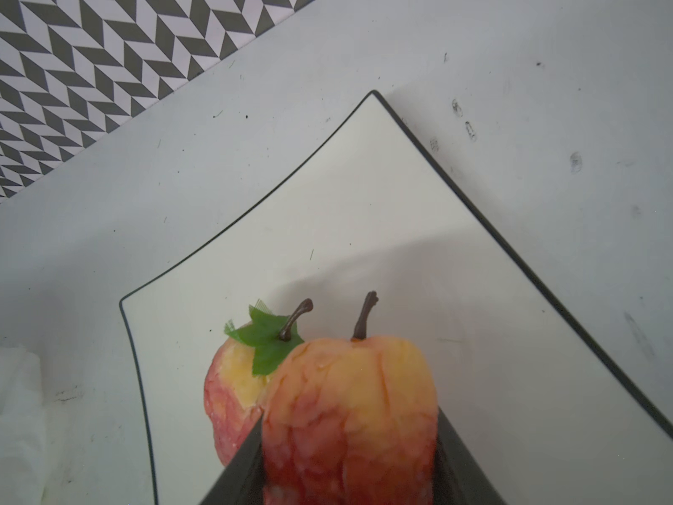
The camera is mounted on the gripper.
Out of the red-orange stemmed fruit at pixel (351, 402) and the plate at pixel (347, 210), the one further from the camera is the plate.
The camera's distance to the red-yellow leafed fruit at pixel (231, 393) comes out to 10.4cm.
From the viewpoint of this photo, the spot at (16, 227) is 35.7cm away.
Seen from the camera, the spot at (420, 237) lies at a depth of 14.6cm.
